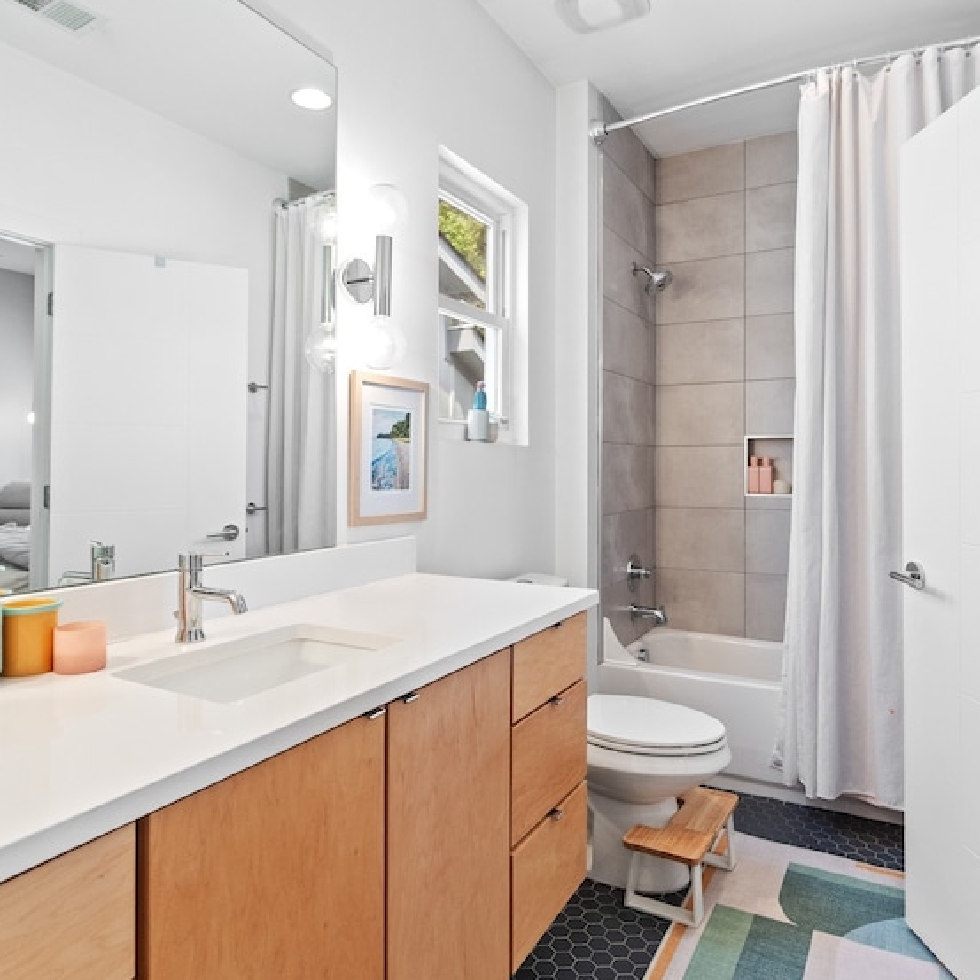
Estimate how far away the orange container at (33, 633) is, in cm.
102.1
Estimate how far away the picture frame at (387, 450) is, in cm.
186.1
